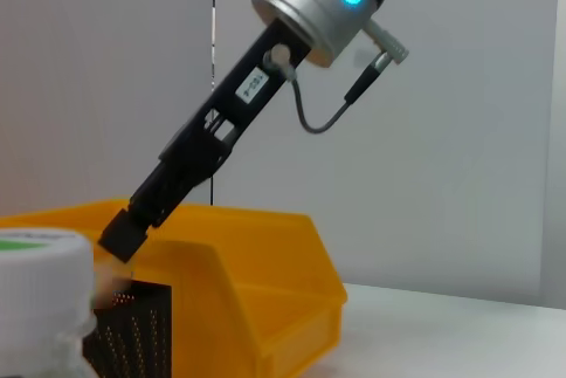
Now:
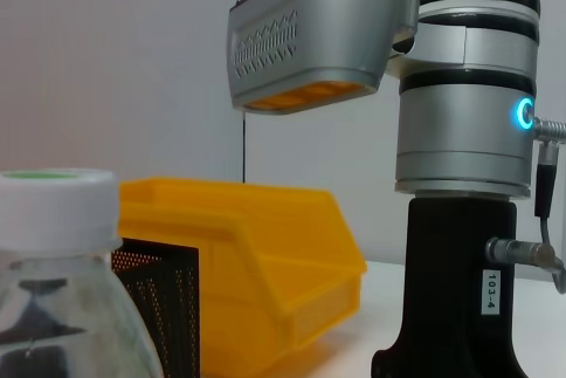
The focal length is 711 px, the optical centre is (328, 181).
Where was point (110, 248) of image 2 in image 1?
[83, 331]
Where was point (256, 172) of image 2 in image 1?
[226, 190]
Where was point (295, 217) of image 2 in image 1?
[271, 243]
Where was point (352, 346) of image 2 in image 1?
out of view
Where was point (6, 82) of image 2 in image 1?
out of view
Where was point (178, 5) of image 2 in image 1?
[145, 15]
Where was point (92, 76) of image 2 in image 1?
[53, 91]
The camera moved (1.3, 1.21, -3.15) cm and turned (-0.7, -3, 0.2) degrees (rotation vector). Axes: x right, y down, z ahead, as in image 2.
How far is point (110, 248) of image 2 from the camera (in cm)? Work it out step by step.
Match in image 1: (83, 331)
Lens distortion: small
Without the rotation = (83, 331) rotated by (0.7, 3, -0.2) degrees = (125, 320)
Shift in y = 320 - 248 = 72 px
Pixels from centre = 320 - 181 = 139 px
Depth = (focal length × move down - pixels from centre × move ahead) / shift = (711 × 1.21 - 139 × (-3.15)) / 72 = (860.31 - (-437.85)) / 72 = 1298.16 / 72 = 18.0 cm
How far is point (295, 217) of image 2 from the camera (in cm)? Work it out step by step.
Match in image 1: (271, 243)
Lens distortion: small
Without the rotation = (271, 243) rotated by (0.7, 3, -0.2) degrees = (309, 234)
Shift in y = 234 - 217 = 17 px
Pixels from centre = 234 - 181 = 53 px
Depth = (focal length × move down - pixels from centre × move ahead) / shift = (711 × 1.21 - 53 × (-3.15)) / 17 = (860.31 - (-166.95)) / 17 = 1027.26 / 17 = 60.4 cm
